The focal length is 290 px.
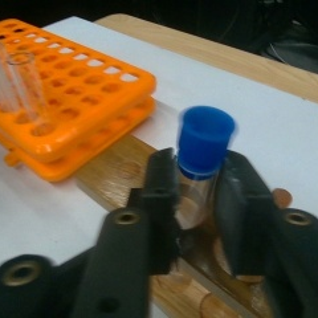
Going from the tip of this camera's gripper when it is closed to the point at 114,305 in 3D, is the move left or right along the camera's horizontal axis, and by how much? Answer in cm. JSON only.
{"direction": "left", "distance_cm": 1.9}

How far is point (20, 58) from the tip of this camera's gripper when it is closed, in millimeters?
127

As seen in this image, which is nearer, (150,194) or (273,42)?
(150,194)

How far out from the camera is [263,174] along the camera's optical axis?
0.230 m

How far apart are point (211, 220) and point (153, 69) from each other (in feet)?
0.974

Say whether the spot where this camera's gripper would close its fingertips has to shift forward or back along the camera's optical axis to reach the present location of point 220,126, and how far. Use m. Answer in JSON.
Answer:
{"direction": "back", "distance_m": 0.037}

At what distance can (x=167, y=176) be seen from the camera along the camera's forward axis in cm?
8.1

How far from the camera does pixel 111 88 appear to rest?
0.249 m

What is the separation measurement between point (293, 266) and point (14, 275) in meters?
0.056

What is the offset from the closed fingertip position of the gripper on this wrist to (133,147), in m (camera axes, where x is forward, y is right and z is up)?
(0.022, -0.024, 0.012)

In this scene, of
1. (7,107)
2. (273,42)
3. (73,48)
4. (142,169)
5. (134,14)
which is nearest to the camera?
(142,169)

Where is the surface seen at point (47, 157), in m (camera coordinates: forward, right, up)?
(0.198, -0.076, 0.001)

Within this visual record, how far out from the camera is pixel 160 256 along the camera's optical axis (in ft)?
0.253

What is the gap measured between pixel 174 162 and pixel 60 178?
0.151 m

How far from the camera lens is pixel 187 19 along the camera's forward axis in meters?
1.442

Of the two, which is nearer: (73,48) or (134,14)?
(73,48)

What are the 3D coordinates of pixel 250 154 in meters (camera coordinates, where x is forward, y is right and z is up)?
(0.246, 0.080, 0.004)

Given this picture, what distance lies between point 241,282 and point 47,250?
0.155m

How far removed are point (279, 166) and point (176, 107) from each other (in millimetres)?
118

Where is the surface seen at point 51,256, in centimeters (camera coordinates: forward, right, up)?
(19.0, -7.1, -6.4)

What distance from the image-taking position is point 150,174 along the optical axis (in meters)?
0.084

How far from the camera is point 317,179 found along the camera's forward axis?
22.3 centimetres

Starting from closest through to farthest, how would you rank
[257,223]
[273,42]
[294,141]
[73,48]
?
[257,223] < [294,141] < [73,48] < [273,42]

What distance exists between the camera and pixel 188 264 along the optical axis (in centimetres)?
7.9

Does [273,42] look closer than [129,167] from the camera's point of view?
No

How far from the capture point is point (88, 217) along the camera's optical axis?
0.210 metres

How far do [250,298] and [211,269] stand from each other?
0.040 feet
